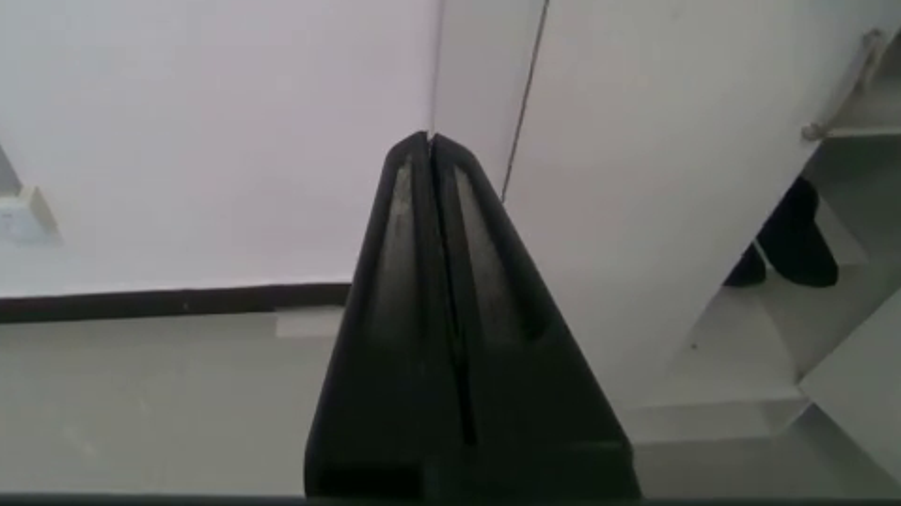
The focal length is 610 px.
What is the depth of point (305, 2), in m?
0.712
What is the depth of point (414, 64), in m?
0.776
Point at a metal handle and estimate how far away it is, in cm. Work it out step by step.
Location: (868, 59)
Edges: (812, 142), (885, 34)
Size in the image = √((885 - 812)² + (142 - 34)²) = 130 px
True size ≈ 9.5 cm
Depth = focal length · true size / size in the image = 610 · 9.5 / 130 = 44.6 cm
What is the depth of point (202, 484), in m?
0.869
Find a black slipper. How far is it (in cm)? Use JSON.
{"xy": [792, 245], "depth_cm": 77.8}
